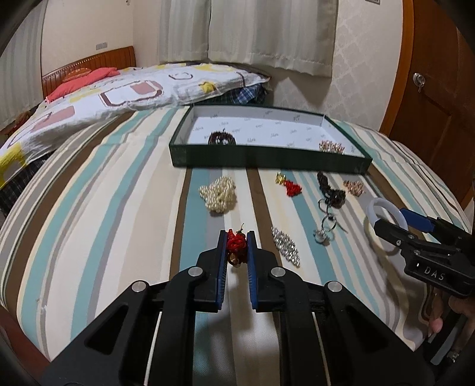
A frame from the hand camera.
**Does the rhinestone brooch fit in 0.04 m of space side to side?
A: No
B: Yes**
B

**Where along the depth axis is the rhinestone brooch, counting from the camera?
A: 0.10 m
B: 0.16 m
C: 0.25 m**
B

